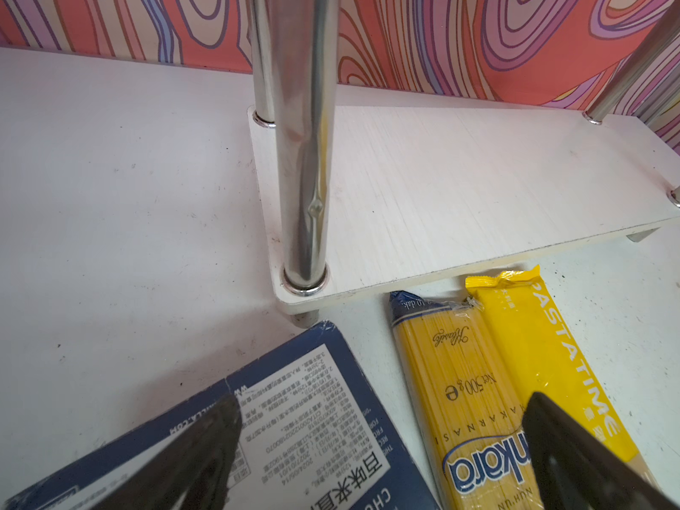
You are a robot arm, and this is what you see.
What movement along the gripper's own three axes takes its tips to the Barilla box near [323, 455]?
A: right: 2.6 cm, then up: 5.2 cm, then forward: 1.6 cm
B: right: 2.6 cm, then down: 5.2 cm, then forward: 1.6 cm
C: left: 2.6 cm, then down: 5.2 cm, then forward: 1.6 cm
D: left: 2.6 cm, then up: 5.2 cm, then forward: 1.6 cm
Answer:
C: left: 2.6 cm, then down: 5.2 cm, then forward: 1.6 cm
